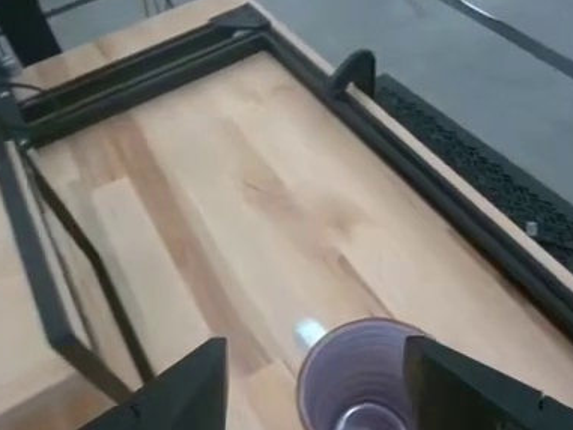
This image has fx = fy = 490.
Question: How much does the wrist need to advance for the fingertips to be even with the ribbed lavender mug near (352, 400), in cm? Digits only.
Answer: 18.2

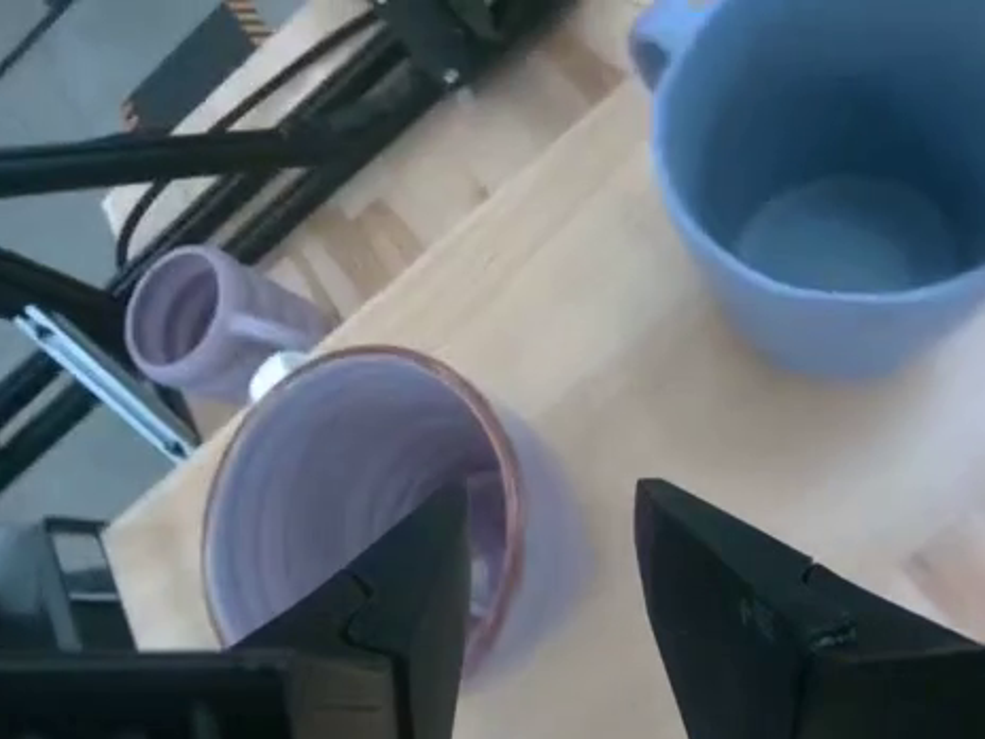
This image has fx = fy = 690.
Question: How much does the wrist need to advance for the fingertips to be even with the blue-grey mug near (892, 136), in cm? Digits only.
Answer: 11.5

